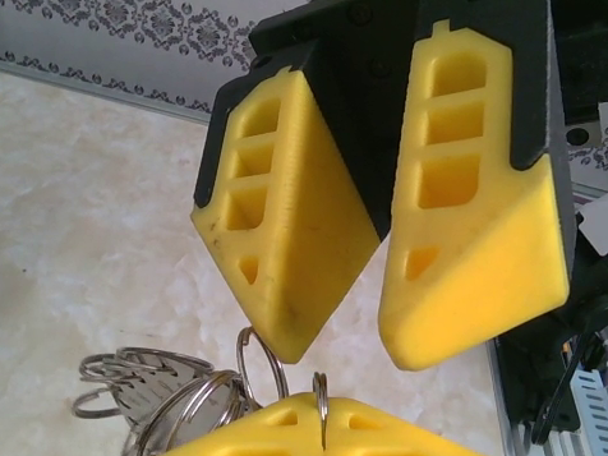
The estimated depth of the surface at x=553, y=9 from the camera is 11.9 cm.
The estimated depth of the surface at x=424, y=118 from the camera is 9.3 cm.
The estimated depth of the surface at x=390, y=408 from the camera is 43.3 cm.
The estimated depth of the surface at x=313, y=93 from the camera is 12.0 cm.
